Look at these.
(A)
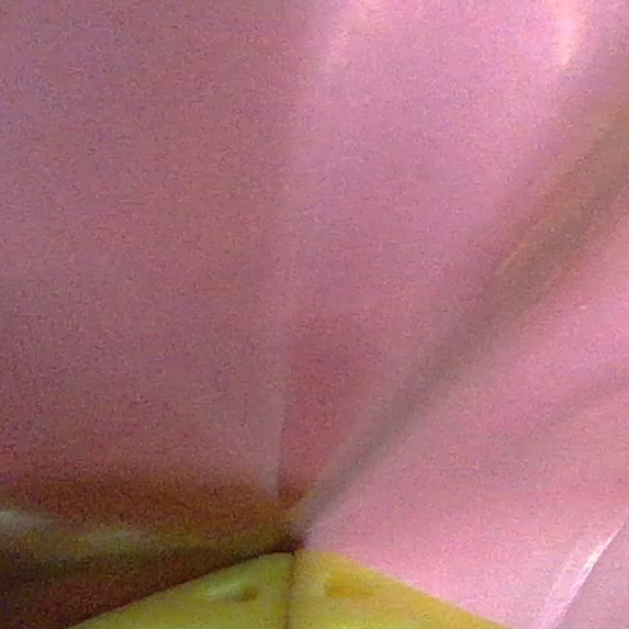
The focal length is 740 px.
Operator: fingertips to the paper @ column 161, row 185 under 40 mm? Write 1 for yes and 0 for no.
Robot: 0
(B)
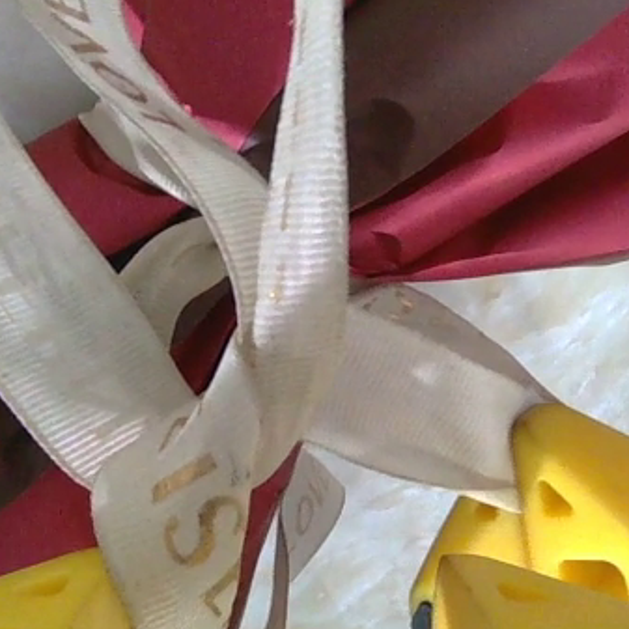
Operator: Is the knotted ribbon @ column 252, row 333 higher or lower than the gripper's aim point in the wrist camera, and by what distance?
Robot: up 32 mm
